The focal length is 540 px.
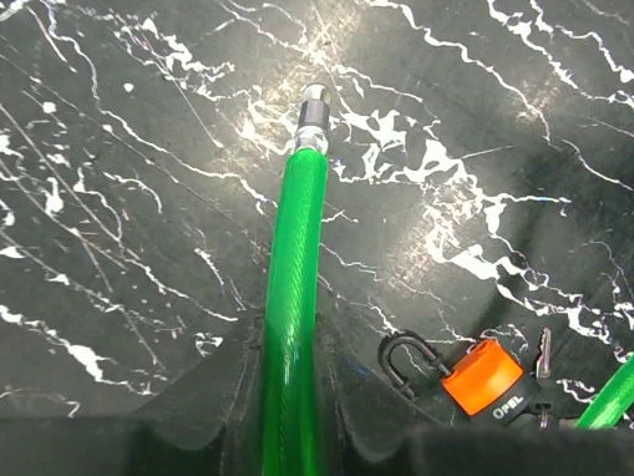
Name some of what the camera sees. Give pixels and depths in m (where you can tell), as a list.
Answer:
- green cable (297, 243)
- worktop (3, 106): 0.312 m

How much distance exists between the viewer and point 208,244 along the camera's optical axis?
327 millimetres

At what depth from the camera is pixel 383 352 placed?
0.336 meters

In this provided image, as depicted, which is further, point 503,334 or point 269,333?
point 503,334

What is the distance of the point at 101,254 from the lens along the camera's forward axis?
1.065 feet

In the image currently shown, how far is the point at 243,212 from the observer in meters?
0.326

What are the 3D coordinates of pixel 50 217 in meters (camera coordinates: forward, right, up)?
(0.320, -0.162, 0.012)

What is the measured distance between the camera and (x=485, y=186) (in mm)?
332

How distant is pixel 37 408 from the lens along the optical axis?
33.3 centimetres

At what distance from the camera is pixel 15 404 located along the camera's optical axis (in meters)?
0.332

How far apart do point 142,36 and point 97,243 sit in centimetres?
12.5

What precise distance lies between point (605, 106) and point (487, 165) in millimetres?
78

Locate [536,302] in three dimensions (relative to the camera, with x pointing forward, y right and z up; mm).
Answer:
(342, 138, -41)

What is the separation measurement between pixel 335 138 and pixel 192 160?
0.086 metres

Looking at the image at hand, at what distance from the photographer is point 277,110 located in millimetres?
321

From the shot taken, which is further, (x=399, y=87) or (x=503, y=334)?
(x=503, y=334)

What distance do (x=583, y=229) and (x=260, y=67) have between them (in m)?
0.220
